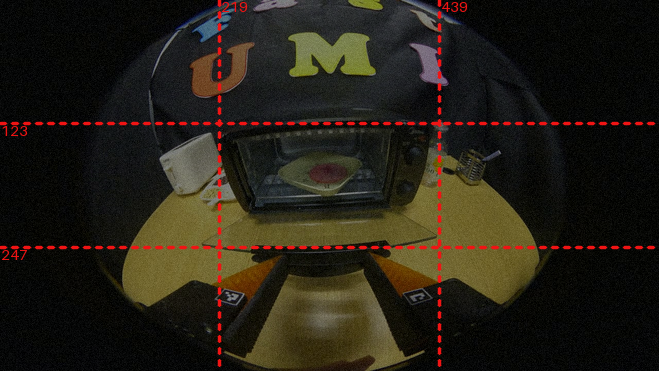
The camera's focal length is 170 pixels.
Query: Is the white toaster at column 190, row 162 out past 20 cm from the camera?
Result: Yes
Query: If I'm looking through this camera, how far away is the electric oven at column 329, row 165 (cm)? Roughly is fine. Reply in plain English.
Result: It's roughly 35 cm from the lens.
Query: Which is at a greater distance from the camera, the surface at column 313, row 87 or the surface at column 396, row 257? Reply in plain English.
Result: The surface at column 313, row 87, it's more distant.
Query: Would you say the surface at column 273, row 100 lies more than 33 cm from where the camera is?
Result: Yes
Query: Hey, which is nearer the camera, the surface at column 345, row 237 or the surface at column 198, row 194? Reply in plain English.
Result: Should be the surface at column 345, row 237.
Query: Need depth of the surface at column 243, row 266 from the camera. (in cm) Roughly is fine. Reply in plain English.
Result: Somewhere near 21 cm.
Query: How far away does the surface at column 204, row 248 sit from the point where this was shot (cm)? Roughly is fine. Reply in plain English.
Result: Roughly 23 cm from the viewpoint.
